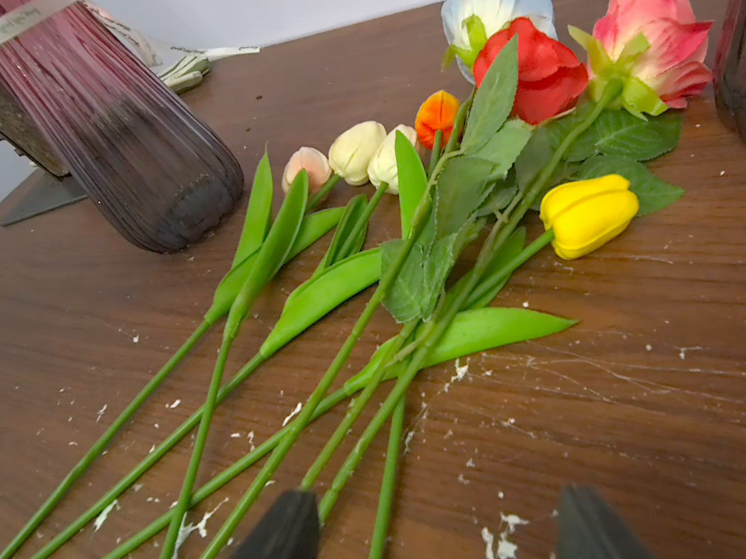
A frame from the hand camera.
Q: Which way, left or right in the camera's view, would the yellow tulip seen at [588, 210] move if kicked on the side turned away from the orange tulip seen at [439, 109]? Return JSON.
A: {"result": "left"}
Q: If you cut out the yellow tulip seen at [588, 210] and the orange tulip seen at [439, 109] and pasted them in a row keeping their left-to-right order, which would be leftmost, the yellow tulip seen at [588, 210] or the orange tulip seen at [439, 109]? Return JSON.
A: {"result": "the orange tulip"}
